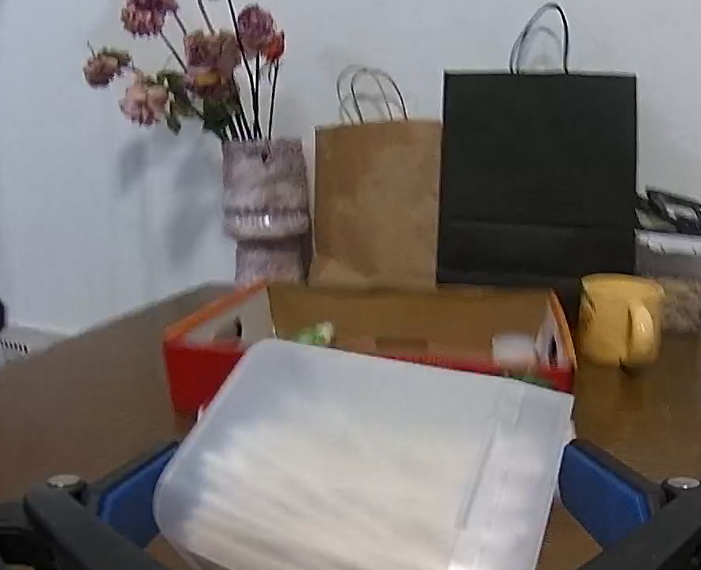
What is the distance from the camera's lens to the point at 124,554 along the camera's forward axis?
6.7 centimetres

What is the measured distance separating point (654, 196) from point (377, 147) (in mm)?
388

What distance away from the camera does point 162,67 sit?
3.266 ft

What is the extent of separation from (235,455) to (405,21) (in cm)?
83.3

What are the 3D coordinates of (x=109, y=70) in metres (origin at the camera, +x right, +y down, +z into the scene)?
(-0.390, -0.348, 0.855)

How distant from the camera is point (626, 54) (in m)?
0.713

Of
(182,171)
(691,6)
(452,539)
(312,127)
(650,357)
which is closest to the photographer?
(452,539)

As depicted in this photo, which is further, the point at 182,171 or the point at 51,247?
the point at 51,247

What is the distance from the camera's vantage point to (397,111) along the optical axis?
0.858m

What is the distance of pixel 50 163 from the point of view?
1.166m

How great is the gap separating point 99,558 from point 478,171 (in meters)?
0.715

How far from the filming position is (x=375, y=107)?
2.847 ft

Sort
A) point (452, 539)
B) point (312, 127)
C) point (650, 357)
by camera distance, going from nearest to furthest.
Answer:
1. point (452, 539)
2. point (650, 357)
3. point (312, 127)

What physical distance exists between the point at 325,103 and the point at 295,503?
33.72 inches

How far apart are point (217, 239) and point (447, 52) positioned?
509 mm

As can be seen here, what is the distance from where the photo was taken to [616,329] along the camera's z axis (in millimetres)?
570

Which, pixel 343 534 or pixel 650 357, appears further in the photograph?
pixel 650 357

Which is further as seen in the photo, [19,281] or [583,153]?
[19,281]

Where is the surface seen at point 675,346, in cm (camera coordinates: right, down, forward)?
(38.4, 7.0, 62.3)

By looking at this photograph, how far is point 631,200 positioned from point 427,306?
286mm

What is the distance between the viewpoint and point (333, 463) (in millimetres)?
115

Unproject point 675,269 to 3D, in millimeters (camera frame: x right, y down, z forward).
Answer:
(405, -23, 662)

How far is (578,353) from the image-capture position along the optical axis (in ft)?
2.031
